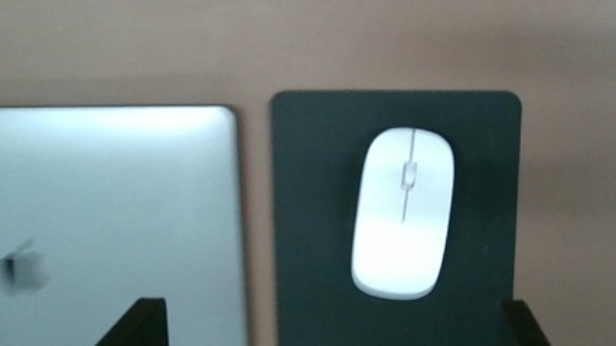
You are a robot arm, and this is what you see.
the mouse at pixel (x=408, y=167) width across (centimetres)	5.9
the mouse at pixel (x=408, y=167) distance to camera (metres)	0.351
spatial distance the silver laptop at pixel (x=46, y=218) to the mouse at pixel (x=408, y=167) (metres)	0.244
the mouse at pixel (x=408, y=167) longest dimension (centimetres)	11.4
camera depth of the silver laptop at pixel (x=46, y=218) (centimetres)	37.1
